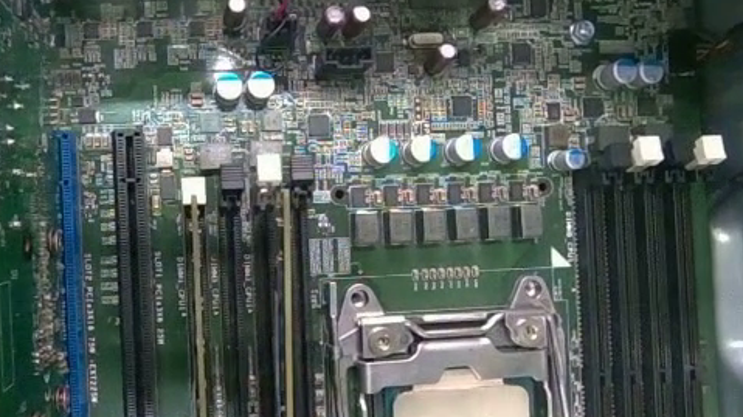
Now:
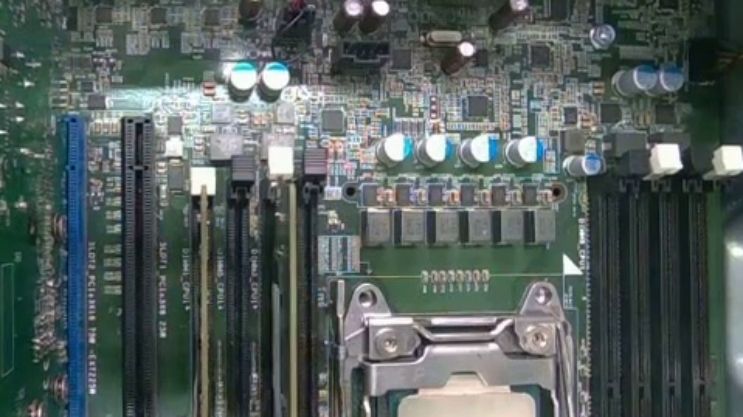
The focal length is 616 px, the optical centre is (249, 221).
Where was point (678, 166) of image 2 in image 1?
[660, 158]
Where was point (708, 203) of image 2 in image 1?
[692, 192]
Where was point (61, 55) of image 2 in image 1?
[50, 72]
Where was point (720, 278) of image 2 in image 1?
[707, 264]
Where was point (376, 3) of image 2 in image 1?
[357, 10]
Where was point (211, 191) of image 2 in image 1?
[202, 200]
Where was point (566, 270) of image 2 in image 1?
[555, 263]
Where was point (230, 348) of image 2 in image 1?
[227, 352]
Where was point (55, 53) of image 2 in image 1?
[43, 72]
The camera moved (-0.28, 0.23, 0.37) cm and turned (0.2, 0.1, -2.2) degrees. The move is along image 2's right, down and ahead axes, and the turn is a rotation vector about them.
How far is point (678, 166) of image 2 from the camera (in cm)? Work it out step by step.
Match in image 1: (660, 158)
Lens distortion: small
Corrected for the turn = (660, 158) rotated by (-0.2, -0.1, 2.2) degrees = (660, 176)
Shift in x = 660 - 678 = -18 px
Pixels from centre = 660 - 249 = 411 px
Depth = (focal length * move right - pixels from centre * move ahead) / shift = (616 * (-0.28) - 411 * 0.37) / (-18) = (-172.48 - 152.07) / (-18) = -324.55 / (-18) = 18.0 cm
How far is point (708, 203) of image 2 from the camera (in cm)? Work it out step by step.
Match in image 1: (692, 192)
Lens distortion: small
Corrected for the turn = (692, 192) rotated by (-0.2, -0.1, 2.2) degrees = (691, 211)
Shift in x = 691 - 708 = -17 px
Pixels from centre = 691 - 249 = 442 px
Depth = (focal length * move right - pixels from centre * move ahead) / shift = (616 * (-0.28) - 442 * 0.37) / (-17) = (-172.48 - 163.54) / (-17) = -336.02 / (-17) = 19.8 cm
